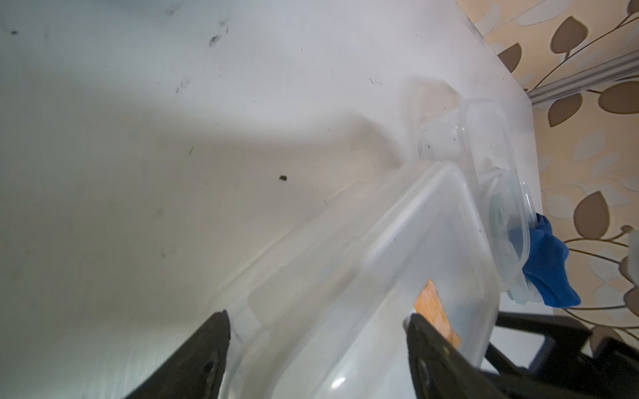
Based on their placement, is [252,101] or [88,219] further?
[252,101]

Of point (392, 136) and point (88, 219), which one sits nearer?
point (88, 219)

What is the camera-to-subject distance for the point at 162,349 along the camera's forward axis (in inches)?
4.46

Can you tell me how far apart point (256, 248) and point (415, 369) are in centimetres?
10.2

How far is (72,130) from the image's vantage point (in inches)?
4.00

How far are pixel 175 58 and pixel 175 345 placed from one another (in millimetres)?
148

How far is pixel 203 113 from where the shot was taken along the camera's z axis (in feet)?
0.438

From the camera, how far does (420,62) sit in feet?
0.947

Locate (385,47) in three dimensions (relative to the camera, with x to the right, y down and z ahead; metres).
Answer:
(0.074, -0.159, 0.247)

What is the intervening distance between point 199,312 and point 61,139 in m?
0.101

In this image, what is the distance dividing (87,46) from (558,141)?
36.19 inches

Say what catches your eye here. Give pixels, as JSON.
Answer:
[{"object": "labelled lunch box", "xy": [432, 221]}]

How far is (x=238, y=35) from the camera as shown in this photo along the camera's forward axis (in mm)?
151

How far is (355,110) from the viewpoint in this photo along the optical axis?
0.684 ft

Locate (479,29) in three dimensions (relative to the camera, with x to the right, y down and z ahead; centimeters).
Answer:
(33.1, -33.0, 45.9)

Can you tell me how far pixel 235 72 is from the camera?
0.147 meters

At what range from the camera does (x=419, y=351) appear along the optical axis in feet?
0.277

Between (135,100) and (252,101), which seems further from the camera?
(252,101)
